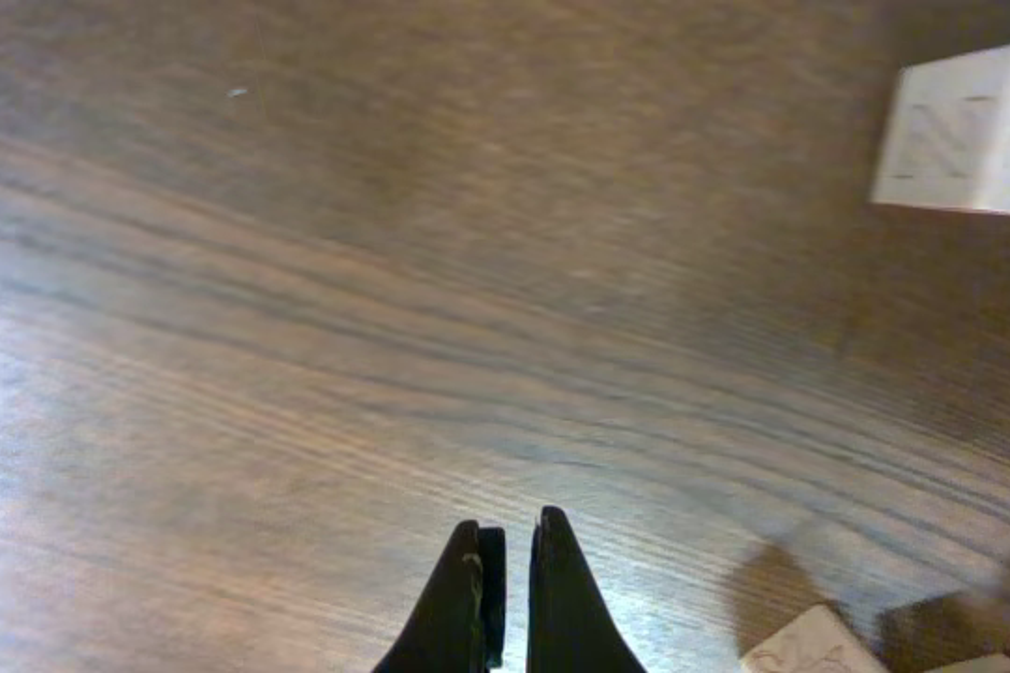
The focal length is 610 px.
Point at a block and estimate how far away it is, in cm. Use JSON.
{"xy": [986, 152], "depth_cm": 11.6}
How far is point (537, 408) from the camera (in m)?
0.151
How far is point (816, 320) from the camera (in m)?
0.153
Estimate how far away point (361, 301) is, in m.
0.140
